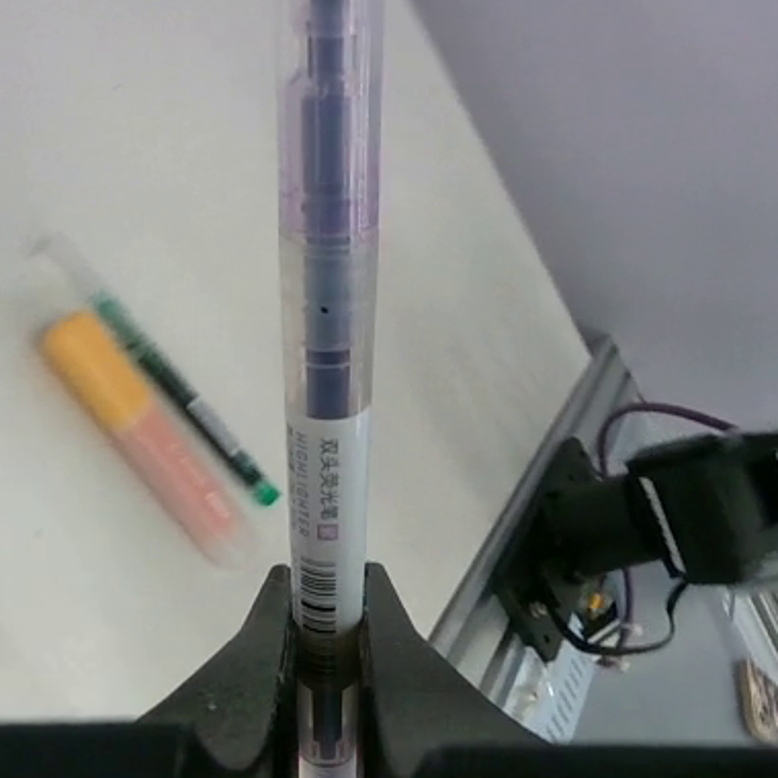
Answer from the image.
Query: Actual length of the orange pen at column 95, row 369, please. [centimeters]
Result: 12.1cm.
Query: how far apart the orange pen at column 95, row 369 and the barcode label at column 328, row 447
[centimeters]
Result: 22.6cm.
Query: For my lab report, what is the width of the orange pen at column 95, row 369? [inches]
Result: 0.9in.
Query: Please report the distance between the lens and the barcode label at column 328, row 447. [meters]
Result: 0.090m.
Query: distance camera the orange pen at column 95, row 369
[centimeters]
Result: 29.6cm.
